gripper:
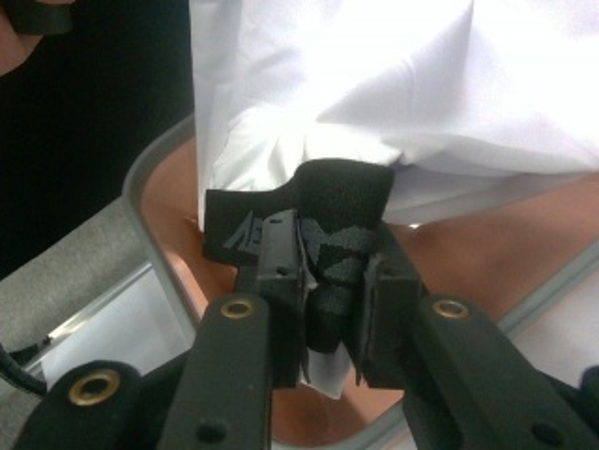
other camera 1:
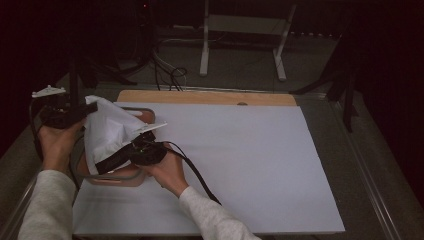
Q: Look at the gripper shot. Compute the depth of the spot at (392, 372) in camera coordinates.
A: Approx. 0.080 m
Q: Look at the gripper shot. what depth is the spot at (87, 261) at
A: Approx. 1.218 m
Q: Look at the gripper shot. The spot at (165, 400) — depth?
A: Approx. 0.064 m
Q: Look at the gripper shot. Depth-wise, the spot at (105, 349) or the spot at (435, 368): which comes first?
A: The spot at (435, 368)
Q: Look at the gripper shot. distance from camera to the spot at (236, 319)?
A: Approx. 0.069 m
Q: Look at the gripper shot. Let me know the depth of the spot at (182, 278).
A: Approx. 0.197 m
